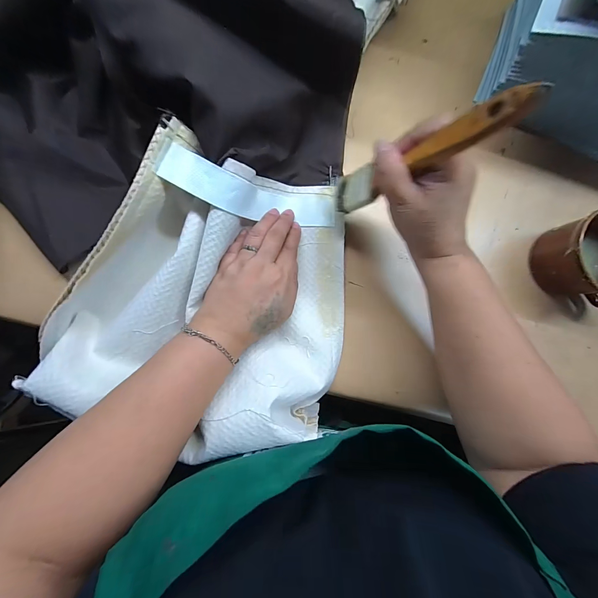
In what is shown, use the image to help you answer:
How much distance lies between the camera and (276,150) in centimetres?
28.7

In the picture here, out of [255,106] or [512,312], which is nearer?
[255,106]

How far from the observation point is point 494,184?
0.34 metres

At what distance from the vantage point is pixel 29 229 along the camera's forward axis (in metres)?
0.29

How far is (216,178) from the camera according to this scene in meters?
0.25

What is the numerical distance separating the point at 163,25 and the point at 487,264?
1.224ft

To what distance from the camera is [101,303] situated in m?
0.30

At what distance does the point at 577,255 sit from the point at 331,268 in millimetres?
233

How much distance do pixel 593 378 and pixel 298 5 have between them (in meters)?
0.47

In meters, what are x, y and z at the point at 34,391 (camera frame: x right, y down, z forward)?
(-0.220, 0.077, 0.246)

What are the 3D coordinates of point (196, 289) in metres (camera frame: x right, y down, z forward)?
(-0.097, -0.008, 0.278)

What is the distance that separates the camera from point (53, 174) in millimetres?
284

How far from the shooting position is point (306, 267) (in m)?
0.32

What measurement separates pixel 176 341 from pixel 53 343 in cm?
12.2

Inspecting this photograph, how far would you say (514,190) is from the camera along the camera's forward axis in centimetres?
34.3

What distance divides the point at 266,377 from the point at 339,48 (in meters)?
0.29

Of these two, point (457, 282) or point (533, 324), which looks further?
point (533, 324)

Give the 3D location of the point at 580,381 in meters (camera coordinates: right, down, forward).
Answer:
(0.319, 0.094, 0.334)

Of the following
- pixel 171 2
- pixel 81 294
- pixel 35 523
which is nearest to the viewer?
pixel 35 523

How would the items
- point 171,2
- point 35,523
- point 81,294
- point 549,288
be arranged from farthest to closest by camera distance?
point 549,288
point 81,294
point 171,2
point 35,523

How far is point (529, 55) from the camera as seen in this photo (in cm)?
27.7

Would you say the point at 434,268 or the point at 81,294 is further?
the point at 81,294

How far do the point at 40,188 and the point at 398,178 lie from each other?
0.33 metres
